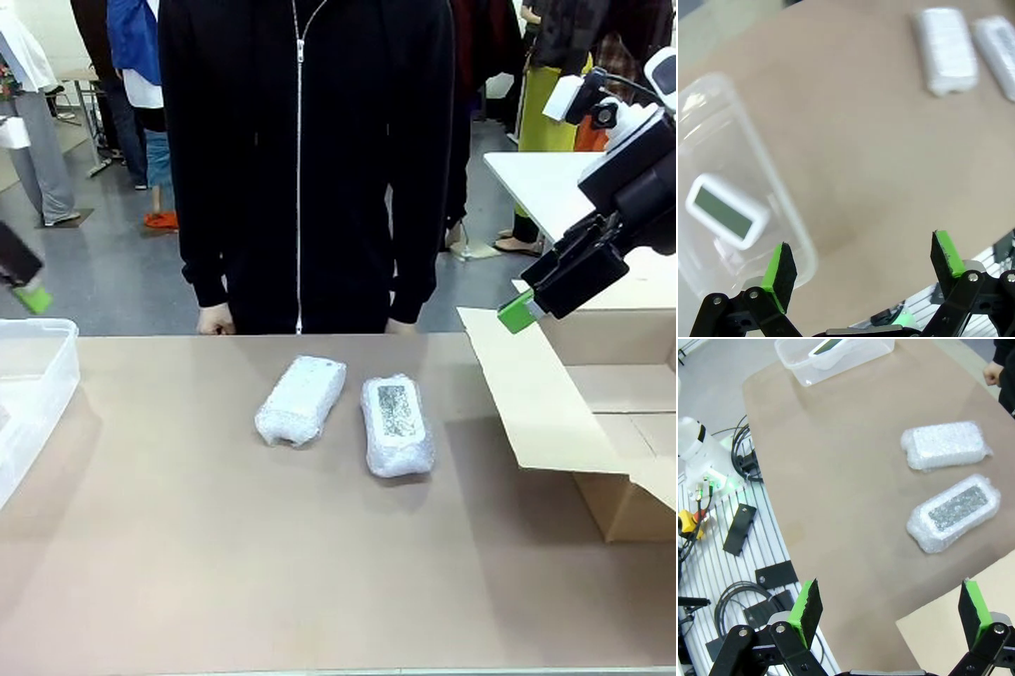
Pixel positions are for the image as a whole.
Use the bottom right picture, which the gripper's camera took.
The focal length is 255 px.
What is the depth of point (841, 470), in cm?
53.0
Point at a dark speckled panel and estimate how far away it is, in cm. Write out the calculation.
Location: (956, 512)
Edge pixels: (952, 497), (964, 517)
Apparent size = √((964 − 952)² + (517 − 497)²) = 23 px
Physical size ≈ 4.0 cm
Distance = focal length × physical size ÷ apparent size = 255 × 4.0 ÷ 23 = 44.3 cm
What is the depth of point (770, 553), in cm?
64.1
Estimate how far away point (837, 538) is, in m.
0.483
